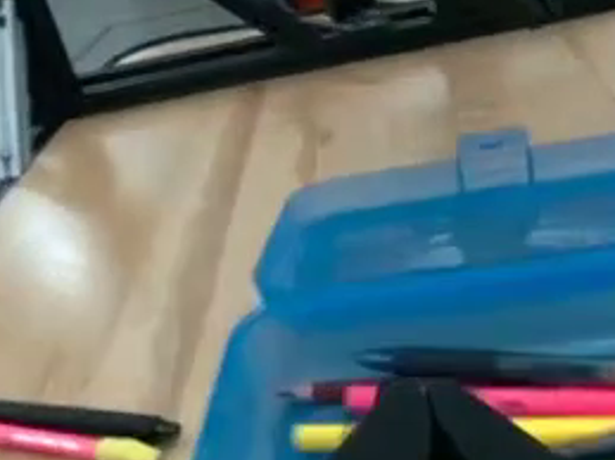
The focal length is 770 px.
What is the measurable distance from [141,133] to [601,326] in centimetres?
41.9

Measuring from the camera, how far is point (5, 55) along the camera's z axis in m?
0.61

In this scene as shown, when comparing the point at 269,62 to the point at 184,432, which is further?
the point at 269,62

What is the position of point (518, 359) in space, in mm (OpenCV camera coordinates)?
(72, 44, 259)

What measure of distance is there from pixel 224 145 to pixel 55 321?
19.9 centimetres

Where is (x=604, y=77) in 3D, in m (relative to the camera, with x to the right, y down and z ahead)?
(0.193, -0.099, 0.501)

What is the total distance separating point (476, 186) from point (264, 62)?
302 mm

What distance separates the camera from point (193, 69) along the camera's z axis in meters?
0.66

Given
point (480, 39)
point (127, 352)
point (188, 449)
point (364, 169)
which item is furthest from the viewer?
point (480, 39)

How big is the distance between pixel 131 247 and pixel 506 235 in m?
0.21

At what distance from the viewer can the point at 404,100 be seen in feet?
1.78

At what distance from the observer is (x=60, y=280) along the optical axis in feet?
1.40

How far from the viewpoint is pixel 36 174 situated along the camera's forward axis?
583mm

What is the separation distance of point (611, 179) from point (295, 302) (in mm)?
185

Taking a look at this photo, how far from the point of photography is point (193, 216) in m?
0.46

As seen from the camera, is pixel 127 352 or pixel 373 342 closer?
pixel 373 342

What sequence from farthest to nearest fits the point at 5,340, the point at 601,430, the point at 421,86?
the point at 421,86 > the point at 5,340 > the point at 601,430

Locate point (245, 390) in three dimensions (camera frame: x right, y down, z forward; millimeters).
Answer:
(-21, 56, 270)

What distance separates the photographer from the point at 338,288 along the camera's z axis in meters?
0.29

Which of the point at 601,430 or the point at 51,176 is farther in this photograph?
the point at 51,176

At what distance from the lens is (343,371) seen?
293mm

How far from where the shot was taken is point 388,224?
0.40 metres

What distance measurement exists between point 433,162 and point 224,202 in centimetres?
12.5
